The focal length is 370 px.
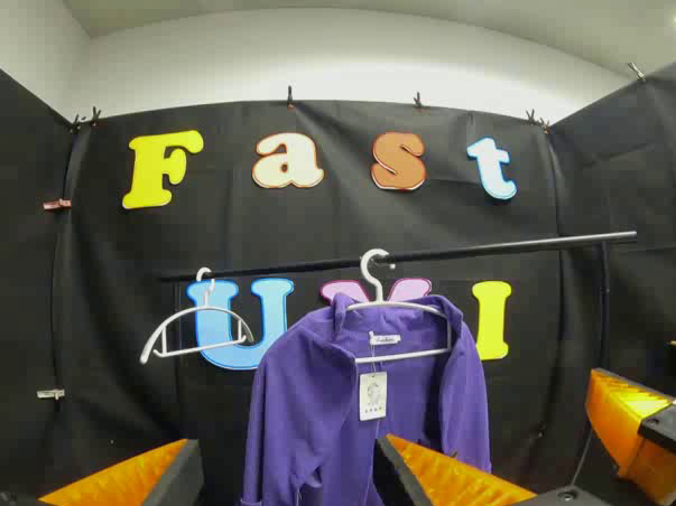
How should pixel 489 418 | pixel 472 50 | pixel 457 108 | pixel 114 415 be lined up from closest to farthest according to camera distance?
pixel 114 415, pixel 489 418, pixel 457 108, pixel 472 50

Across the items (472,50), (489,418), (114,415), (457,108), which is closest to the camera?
(114,415)

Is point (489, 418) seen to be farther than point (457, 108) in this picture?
No

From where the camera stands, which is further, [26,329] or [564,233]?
[564,233]

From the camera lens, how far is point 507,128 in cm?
130.9

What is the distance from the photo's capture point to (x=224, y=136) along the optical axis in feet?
3.82

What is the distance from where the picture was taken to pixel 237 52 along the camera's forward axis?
159.4 cm

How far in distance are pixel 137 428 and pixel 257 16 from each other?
2.43 metres

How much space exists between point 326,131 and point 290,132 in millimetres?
127

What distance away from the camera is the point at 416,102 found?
1.29 metres

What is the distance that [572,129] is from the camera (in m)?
1.17

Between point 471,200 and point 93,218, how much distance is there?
1.32m

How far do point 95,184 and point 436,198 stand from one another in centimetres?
120.6

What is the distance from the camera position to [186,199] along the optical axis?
3.586ft

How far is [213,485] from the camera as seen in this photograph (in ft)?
3.07

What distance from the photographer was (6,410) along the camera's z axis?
594 mm

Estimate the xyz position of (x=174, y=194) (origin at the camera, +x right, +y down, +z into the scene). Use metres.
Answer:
(-0.536, -0.231, 1.090)

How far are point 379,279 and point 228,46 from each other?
1.63 metres

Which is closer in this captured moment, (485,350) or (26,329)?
(26,329)

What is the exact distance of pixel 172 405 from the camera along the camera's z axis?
38.39 inches

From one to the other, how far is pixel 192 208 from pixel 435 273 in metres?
0.82

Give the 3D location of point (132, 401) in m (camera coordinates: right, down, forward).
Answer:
(-0.673, 0.563, 0.957)

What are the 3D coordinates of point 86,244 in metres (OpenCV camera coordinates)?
(-0.846, -0.047, 1.004)
